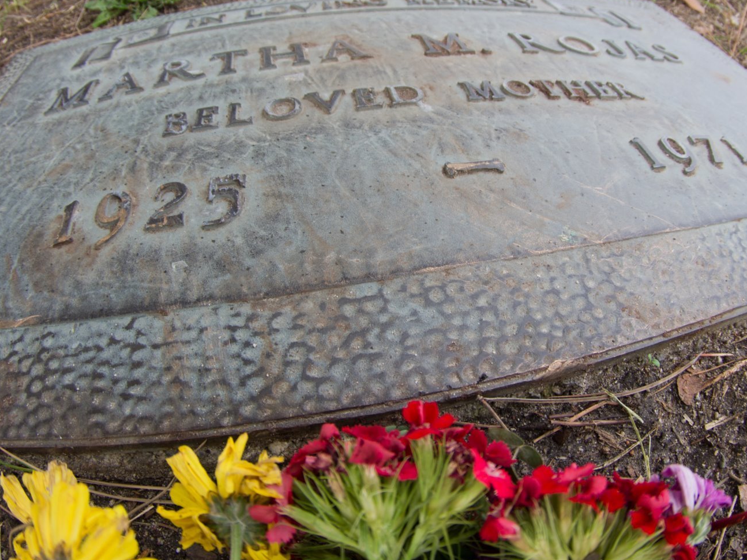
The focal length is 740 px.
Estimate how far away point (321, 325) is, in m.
0.339
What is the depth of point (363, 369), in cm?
32.9
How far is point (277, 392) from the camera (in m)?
0.326
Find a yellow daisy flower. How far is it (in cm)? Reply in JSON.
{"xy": [225, 502], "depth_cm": 25.9}
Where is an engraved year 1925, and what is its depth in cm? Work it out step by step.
Location: (159, 215)
Endpoints: (57, 229), (242, 192)
Size in pixels = √((242 - 57)² + (229 - 192)²) = 189 px
True size ≈ 9.8 cm
Distance from the camera = focal length · true size / size in pixels = 740 · 9.8 / 189 = 38.4 cm
